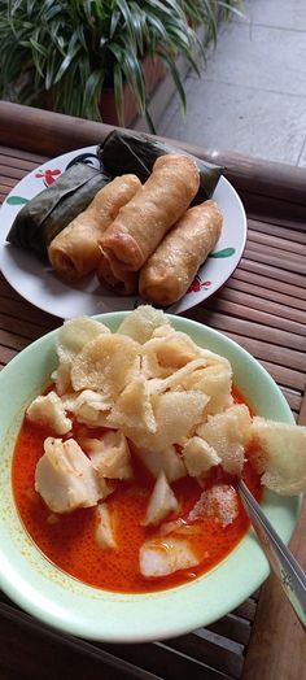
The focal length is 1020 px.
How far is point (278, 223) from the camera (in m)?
0.793
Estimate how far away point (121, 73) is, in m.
1.115
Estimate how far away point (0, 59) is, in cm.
114.7
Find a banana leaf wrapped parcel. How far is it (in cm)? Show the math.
Position in the image: (145, 157)
Edges: (100, 144), (218, 181)
Apparent span = √((218 − 100)² + (181 − 144)²) = 124 px
Actual span ≈ 9.8 cm
Distance = focal length × actual span ÷ apparent span = 1020 × 9.8 ÷ 124 = 80.6 cm
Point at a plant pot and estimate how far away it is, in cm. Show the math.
Position in the image: (130, 104)
Edges: (103, 121), (164, 64)
Apparent span = √((164 − 103)² + (121 − 64)²) = 83 px
Actual span ≈ 10.3 cm
Distance = focal length × actual span ÷ apparent span = 1020 × 10.3 ÷ 83 = 126.6 cm
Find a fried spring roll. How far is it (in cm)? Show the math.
Position in the image: (148, 216)
Edges: (101, 279), (191, 158)
Apparent span = √((191 − 101)² + (279 − 158)²) = 151 px
Actual span ≈ 11.0 cm
Distance = focal length × actual span ÷ apparent span = 1020 × 11.0 ÷ 151 = 74.3 cm
